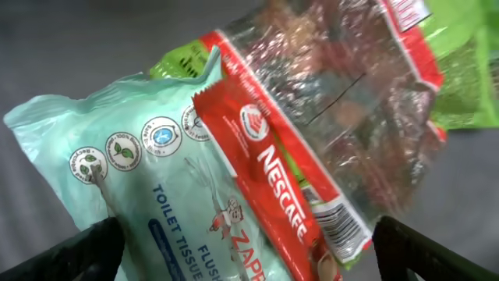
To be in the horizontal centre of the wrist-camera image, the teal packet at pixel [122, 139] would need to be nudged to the right.
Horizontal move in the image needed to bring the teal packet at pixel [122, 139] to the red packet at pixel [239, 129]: right.
